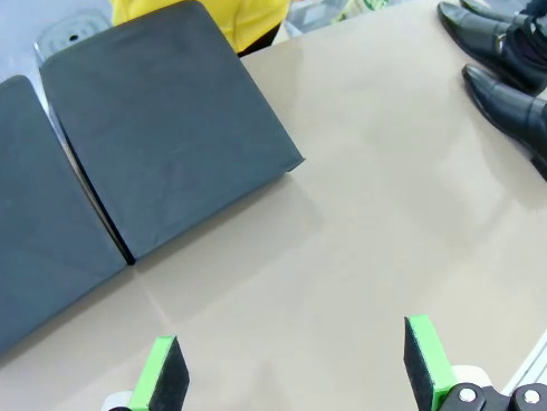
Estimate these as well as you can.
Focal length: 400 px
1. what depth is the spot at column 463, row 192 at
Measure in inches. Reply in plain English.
Seen from the camera, the spot at column 463, row 192 lies at a depth of 21.6in.
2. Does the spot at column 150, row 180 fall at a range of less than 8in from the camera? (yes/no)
no
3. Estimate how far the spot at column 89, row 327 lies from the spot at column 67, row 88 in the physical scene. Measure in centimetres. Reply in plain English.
The spot at column 67, row 88 and the spot at column 89, row 327 are 25.7cm apart.
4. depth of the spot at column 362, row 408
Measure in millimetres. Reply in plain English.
The camera sees the spot at column 362, row 408 at a depth of 403mm.
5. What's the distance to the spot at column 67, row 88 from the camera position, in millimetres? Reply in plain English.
The camera is separated from the spot at column 67, row 88 by 385mm.
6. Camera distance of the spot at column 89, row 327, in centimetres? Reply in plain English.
In camera coordinates, the spot at column 89, row 327 has a depth of 39.4cm.
